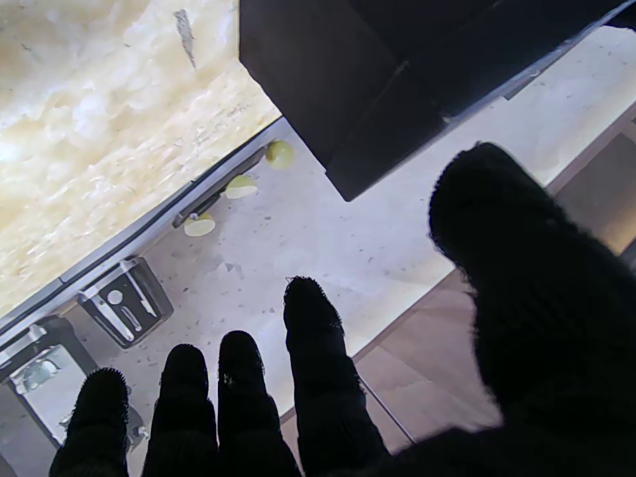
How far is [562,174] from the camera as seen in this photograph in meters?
0.594

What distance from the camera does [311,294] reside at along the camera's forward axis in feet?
0.465

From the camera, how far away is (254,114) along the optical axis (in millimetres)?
436

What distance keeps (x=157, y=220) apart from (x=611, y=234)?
65.5cm

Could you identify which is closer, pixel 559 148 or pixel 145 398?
pixel 145 398

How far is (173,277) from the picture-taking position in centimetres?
51.7

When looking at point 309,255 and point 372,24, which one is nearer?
point 372,24

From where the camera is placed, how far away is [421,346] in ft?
1.586

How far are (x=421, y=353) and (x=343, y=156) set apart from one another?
329 millimetres

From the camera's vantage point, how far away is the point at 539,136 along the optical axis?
1.998 ft

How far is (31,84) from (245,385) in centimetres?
18.9

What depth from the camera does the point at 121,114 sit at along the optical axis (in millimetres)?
248

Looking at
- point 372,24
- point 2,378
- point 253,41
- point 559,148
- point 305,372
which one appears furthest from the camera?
point 559,148

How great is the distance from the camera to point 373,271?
0.507 m

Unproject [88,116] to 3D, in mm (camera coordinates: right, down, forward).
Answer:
(-153, -82, 225)

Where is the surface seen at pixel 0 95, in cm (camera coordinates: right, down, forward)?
(-16.1, -7.3, 16.4)

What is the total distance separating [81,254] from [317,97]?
0.366 metres

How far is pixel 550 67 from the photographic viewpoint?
2.134 ft

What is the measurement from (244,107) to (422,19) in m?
0.272

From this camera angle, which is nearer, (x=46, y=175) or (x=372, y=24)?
(x=372, y=24)

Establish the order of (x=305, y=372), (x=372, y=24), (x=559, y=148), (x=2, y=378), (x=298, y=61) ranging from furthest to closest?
1. (x=559, y=148)
2. (x=2, y=378)
3. (x=298, y=61)
4. (x=372, y=24)
5. (x=305, y=372)

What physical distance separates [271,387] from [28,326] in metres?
0.348

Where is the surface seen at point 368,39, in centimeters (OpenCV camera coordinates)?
(2.2, -8.8, 16.3)
